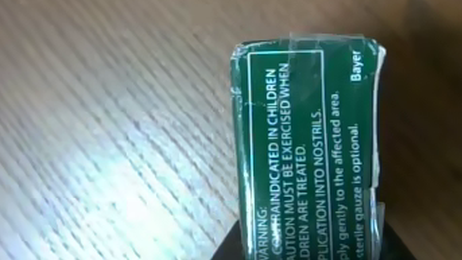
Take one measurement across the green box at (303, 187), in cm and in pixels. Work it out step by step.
Real span ≈ 2.4 cm
Edge pixels: (239, 187), (376, 187)
Span in the image = 376 − 239 = 137 px
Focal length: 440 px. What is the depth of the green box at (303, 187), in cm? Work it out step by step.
Distance = focal length × real span / span in the image = 440 × 2.4 / 137 = 7.7 cm
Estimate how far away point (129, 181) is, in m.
0.144
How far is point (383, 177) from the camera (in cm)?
13.6
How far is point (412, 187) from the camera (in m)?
0.135
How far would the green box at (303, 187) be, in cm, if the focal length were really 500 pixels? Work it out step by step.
Distance = focal length × real span / span in the image = 500 × 2.4 / 137 = 8.8 cm
